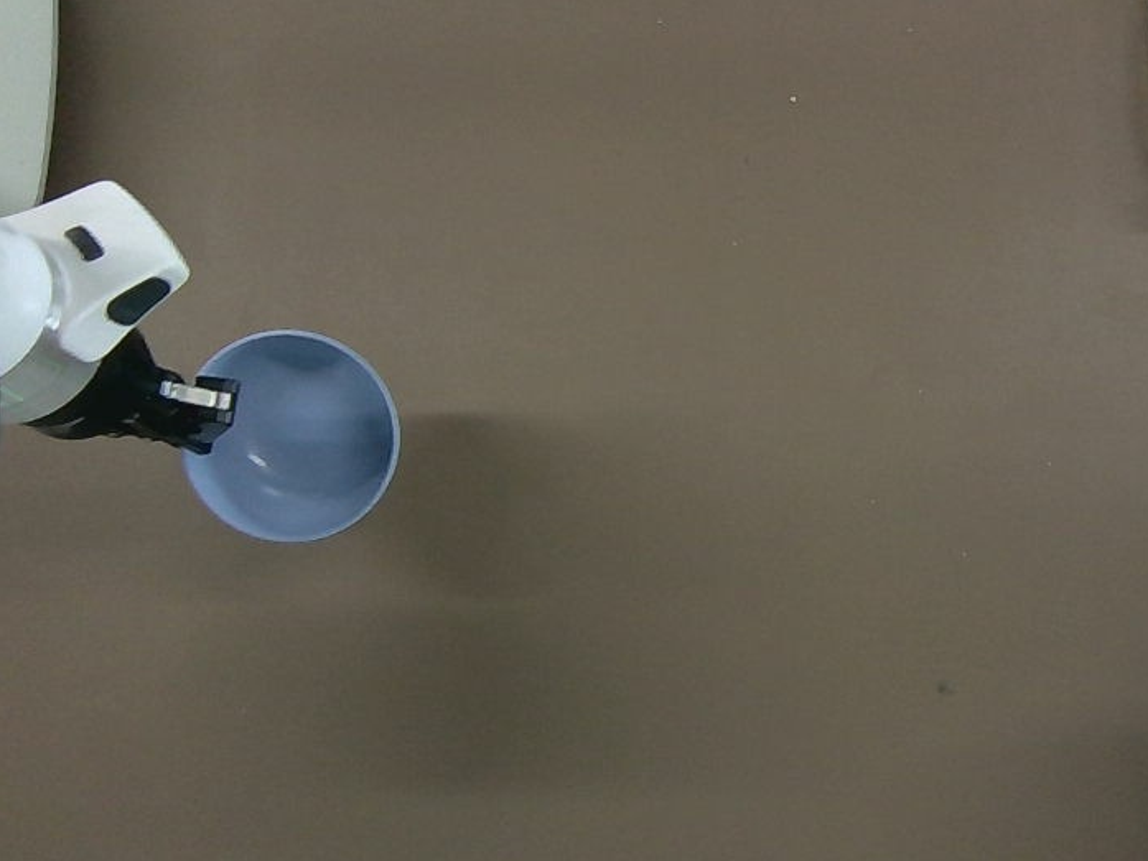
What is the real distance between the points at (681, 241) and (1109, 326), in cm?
33.6
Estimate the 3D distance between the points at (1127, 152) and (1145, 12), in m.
0.113
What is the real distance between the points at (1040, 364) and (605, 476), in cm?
34.1
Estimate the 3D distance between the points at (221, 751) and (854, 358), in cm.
54.8
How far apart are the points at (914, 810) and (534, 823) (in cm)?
27.7
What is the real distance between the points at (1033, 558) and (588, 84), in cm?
50.1
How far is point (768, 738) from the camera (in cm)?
83.6
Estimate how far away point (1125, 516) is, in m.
0.848
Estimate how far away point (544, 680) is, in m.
0.836
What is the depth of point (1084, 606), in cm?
84.2
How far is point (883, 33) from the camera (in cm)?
88.8
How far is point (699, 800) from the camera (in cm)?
82.4
